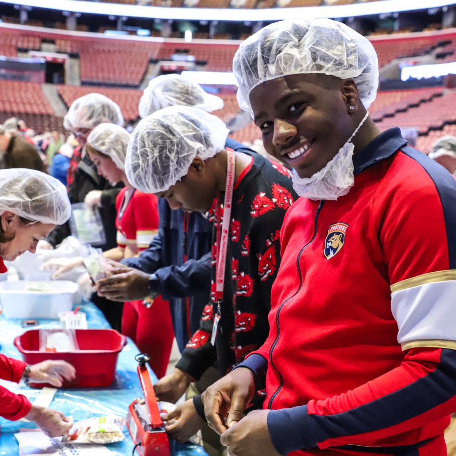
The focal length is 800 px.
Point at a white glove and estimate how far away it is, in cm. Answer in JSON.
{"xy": [61, 265], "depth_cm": 339.4}
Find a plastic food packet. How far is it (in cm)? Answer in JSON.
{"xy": [98, 430], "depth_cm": 210.5}
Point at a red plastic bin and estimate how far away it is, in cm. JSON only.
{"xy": [83, 359], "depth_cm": 238.5}
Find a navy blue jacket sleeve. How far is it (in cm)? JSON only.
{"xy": [185, 278], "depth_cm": 246.4}
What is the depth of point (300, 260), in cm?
166.1
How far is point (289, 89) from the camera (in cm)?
162.7
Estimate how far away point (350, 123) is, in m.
1.64
